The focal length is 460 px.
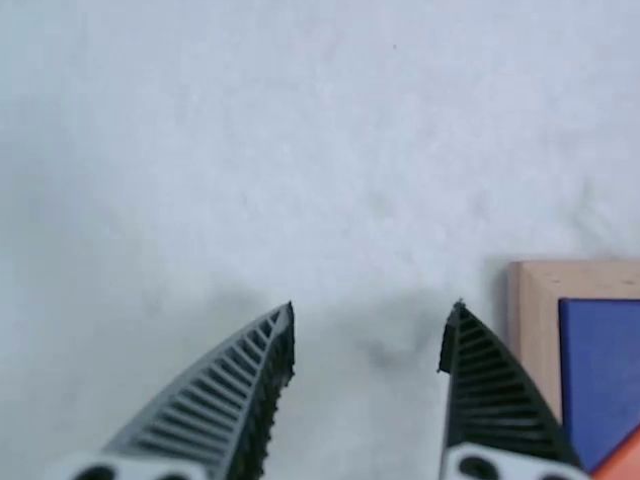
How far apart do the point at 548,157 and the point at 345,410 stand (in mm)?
95

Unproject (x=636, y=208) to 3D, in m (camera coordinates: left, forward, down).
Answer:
(-0.089, 0.129, -0.009)

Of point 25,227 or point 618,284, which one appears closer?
point 618,284

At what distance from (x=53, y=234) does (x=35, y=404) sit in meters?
0.06

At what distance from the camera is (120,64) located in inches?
6.10

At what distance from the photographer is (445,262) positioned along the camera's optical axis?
0.442ft

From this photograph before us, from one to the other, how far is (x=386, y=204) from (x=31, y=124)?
124 mm

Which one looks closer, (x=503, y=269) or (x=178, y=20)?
(x=503, y=269)

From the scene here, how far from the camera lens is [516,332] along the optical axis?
5.10 inches

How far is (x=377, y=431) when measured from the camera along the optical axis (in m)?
0.13

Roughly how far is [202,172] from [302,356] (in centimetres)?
6.6

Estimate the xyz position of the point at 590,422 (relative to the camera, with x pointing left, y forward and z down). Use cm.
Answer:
(-7.3, 12.4, 5.0)

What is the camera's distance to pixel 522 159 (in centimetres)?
13.5

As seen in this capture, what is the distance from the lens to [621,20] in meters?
0.14

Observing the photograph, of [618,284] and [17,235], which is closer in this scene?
[618,284]

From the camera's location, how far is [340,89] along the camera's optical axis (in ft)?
0.47

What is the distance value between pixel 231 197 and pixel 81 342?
0.07 m

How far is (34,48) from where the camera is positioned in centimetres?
16.1

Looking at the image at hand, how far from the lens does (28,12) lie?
0.16 m

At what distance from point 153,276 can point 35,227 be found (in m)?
0.05

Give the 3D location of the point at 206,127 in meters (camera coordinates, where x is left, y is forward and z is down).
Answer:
(0.037, 0.148, -0.037)
